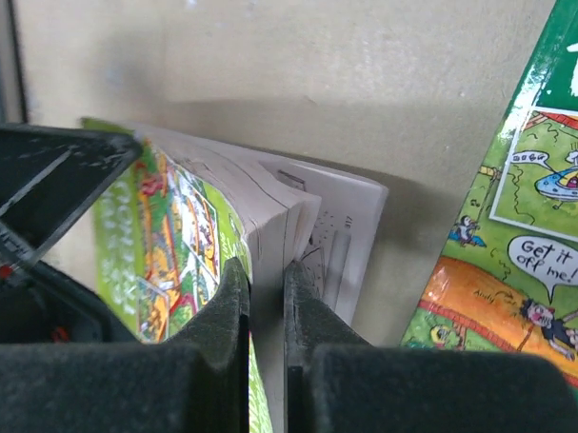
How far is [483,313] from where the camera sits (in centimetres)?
15.3

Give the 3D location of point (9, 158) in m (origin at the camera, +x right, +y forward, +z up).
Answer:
(-0.122, 0.174, 0.025)

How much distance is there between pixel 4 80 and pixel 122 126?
14.6 cm

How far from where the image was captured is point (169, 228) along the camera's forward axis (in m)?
0.211

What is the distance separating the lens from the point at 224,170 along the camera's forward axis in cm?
18.4

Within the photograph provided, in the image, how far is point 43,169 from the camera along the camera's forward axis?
18.2 cm

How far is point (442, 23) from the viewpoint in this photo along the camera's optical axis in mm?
159

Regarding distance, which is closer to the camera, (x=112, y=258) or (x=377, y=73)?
(x=377, y=73)

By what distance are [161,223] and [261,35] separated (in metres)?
0.107

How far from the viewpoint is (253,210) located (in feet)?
0.484

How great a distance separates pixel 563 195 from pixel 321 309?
0.089 meters

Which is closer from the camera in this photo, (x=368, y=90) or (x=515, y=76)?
(x=515, y=76)

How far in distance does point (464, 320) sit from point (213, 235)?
0.339 ft

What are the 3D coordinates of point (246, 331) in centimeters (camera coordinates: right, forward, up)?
(-1.0, 9.7, -2.7)

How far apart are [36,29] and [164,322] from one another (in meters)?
0.243

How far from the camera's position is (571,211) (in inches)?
5.14

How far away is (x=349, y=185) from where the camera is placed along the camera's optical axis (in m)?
0.186

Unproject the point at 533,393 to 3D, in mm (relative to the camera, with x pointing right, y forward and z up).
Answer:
(19, 33, -14)

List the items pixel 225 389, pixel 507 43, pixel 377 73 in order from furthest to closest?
pixel 377 73 > pixel 507 43 > pixel 225 389

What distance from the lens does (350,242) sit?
0.189 metres

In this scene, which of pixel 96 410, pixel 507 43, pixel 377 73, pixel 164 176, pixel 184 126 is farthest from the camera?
pixel 184 126

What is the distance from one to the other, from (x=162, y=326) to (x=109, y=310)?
132 mm

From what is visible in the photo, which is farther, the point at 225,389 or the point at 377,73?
the point at 377,73
